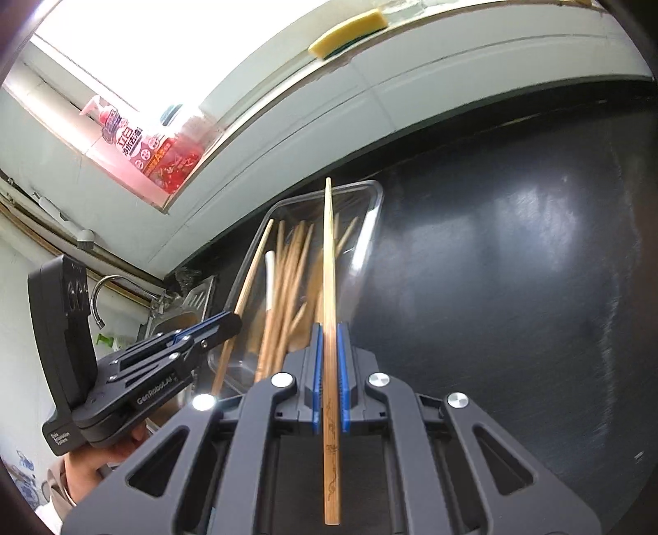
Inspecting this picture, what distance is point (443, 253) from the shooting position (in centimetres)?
24.0

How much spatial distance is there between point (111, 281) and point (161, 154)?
25.61 inches

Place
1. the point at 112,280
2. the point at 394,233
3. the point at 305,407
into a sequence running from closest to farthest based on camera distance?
the point at 305,407, the point at 394,233, the point at 112,280

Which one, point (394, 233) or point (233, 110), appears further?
point (233, 110)

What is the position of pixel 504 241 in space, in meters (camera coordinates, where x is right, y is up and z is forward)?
(0.172, 0.027, 0.203)

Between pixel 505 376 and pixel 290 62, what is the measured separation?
46.7 centimetres

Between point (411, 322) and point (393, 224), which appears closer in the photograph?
point (411, 322)

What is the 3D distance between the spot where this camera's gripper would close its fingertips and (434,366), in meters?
0.124

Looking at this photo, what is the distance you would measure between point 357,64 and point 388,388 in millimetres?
329

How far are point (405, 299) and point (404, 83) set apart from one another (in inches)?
10.59

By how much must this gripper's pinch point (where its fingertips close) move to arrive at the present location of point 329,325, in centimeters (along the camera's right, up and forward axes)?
(-0.1, 0.9, -0.8)

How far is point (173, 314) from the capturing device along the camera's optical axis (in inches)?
22.39

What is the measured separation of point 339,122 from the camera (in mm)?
309

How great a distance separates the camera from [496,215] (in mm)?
219

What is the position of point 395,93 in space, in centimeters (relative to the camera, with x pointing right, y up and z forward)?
(8.6, 22.8, 26.5)

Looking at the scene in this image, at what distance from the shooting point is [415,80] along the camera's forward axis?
9.65 inches

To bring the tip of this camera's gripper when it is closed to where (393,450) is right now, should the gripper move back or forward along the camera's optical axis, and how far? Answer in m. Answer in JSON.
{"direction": "back", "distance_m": 0.076}

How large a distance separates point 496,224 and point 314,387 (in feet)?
0.782

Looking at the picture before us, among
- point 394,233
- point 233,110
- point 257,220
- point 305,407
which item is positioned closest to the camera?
point 305,407

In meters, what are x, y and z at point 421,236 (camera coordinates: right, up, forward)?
(0.101, 0.036, 0.264)

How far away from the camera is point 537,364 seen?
0.142 m

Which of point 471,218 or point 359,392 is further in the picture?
point 471,218

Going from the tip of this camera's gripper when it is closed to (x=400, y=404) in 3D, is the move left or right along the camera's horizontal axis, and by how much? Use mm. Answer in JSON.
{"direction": "right", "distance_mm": 21}

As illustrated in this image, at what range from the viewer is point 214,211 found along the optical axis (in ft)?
1.492

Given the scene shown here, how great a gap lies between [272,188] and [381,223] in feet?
0.693

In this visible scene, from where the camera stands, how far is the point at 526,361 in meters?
0.150

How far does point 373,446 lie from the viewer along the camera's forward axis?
18.9 cm
